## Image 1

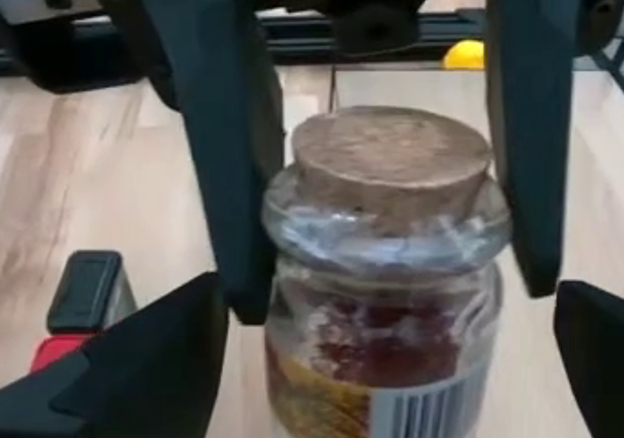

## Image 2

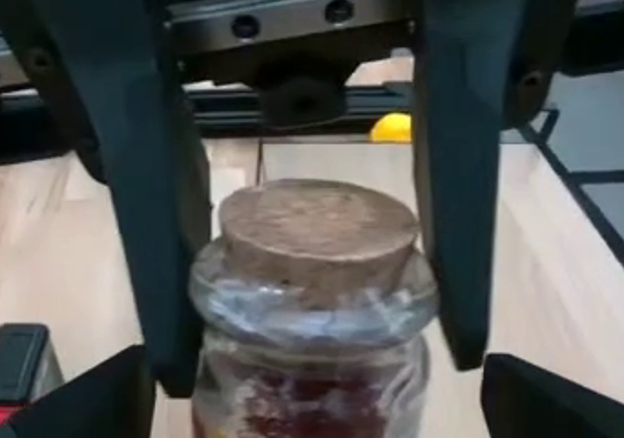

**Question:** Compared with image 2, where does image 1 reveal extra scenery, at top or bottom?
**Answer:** bottom

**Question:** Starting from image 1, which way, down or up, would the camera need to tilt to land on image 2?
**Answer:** up

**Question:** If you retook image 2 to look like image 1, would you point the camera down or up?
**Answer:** down

